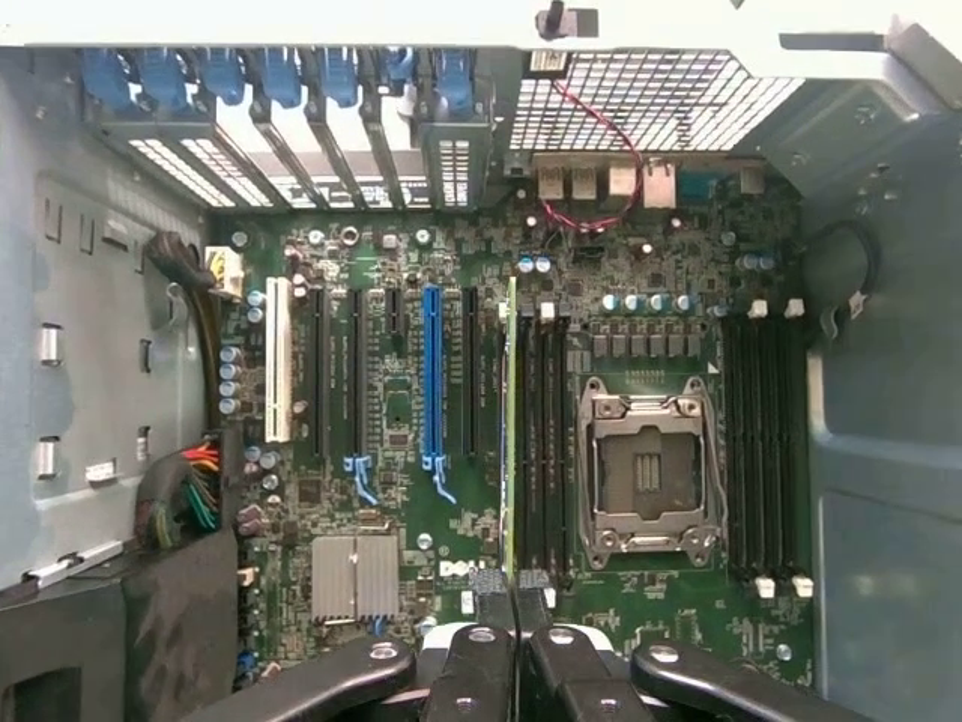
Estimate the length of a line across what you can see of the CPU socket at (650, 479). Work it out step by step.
Physical span ~ 8.3 cm
Endpoints: (650, 396), (650, 551)
Span in the image = 551 - 396 = 155 px
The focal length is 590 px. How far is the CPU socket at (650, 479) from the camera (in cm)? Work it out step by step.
Depth = focal length * physical span / span in the image = 590 * 8.3 / 155 = 31.6 cm
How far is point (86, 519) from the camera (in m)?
0.218
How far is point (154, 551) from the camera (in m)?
0.239
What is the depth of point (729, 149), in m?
0.296
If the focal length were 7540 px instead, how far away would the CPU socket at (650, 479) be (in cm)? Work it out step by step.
Depth = focal length * physical span / span in the image = 7540 * 8.3 / 155 = 403.8 cm
